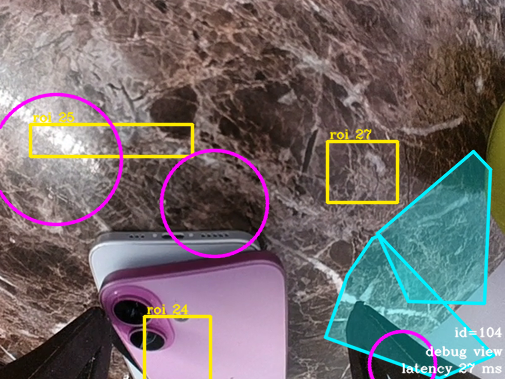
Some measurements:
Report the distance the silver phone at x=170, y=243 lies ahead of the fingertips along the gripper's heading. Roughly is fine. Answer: 2 cm
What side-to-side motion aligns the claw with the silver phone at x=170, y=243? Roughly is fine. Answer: left by 2 cm
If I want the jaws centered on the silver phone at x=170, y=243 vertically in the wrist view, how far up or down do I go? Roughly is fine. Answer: up by 2 cm
